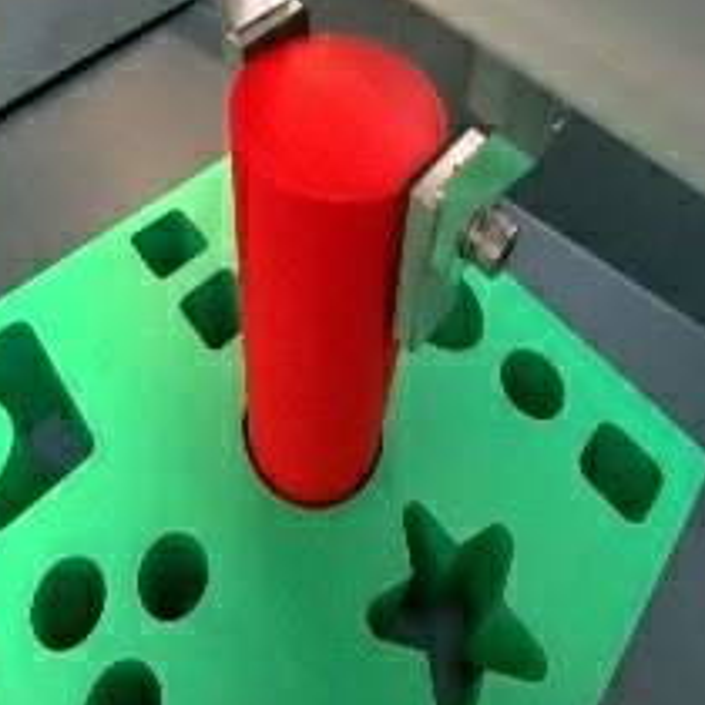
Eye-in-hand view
Query: Relative to the camera, is the star at (x=458, y=599) farther off than point (x=538, y=511)? Reply YES or NO.
Result: YES
Query: Find the distance between point (x=679, y=293) and the camera. (in cm)
Result: 32.3 cm
Query: Please estimate how far point (x=679, y=293) lies from point (x=303, y=313). (in cm)
Result: 28.7 cm
Query: distance from camera to point (x=394, y=535) (cm)?
Result: 18.1 cm
Query: Point (x=303, y=313) is how far from the camera (cm)?
Result: 12.5 cm
Query: Checking: how far is point (x=636, y=62) from my camera right now (cm)?
Result: 6.6 cm
